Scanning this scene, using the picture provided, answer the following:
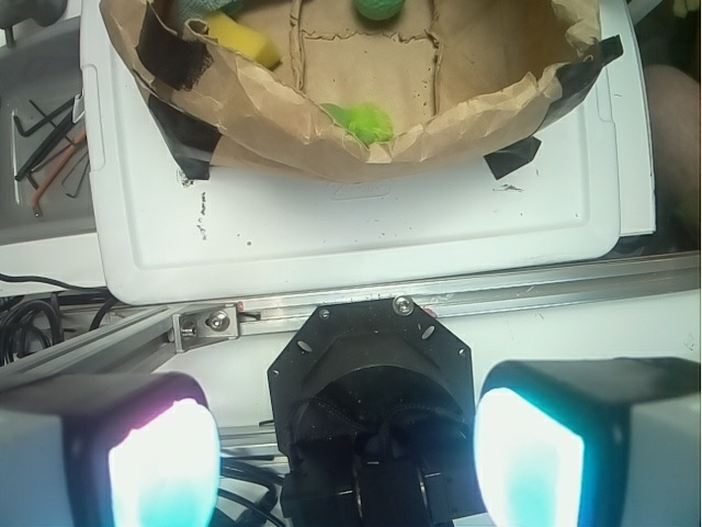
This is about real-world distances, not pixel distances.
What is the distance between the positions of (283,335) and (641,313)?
0.284 metres

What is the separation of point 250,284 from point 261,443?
0.119 m

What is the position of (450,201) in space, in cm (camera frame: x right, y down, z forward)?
(9.0, -5.1, 27.7)

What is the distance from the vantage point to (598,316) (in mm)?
271

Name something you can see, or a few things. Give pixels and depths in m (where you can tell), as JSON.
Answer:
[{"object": "tray", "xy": [362, 225], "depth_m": 0.277}, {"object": "sponge", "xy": [246, 42], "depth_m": 0.252}, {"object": "rail", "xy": [439, 296], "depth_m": 0.273}, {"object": "green animal", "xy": [362, 119]}, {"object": "bag", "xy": [273, 110]}]

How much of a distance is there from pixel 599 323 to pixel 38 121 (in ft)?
1.622

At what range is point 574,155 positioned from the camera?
10.88 inches

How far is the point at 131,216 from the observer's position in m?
0.279

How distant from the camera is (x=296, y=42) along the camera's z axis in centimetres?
26.9

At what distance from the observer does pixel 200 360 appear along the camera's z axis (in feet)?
0.898

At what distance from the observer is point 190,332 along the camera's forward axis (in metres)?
0.264

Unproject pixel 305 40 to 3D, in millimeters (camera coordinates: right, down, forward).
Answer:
(-22, -175, 270)

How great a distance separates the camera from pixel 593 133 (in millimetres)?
276

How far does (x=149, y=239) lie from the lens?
279 mm

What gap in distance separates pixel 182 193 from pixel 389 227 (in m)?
0.163
